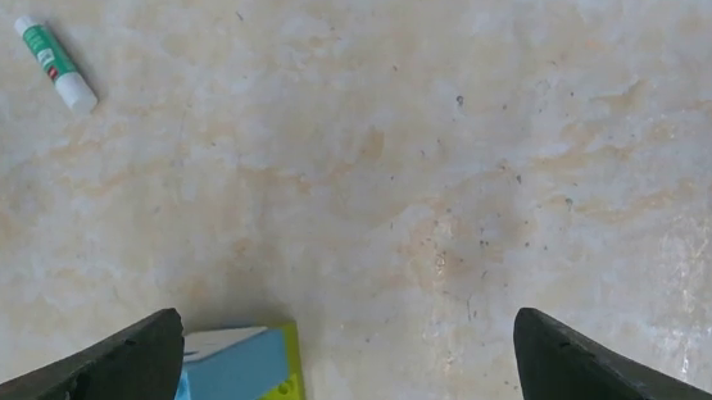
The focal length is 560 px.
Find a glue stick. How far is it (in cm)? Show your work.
Position in the image: (42, 44)
Opposite edges: (24, 17), (88, 111)
Span in pixels = √((88 − 24)² + (111 − 17)²) = 114 px
Actual span ≈ 8.4 cm
Depth = focal length × actual span / span in pixels = 560 × 8.4 / 114 = 41.3 cm
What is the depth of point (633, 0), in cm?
28.8
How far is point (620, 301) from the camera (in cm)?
29.8
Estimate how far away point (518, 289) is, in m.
0.32
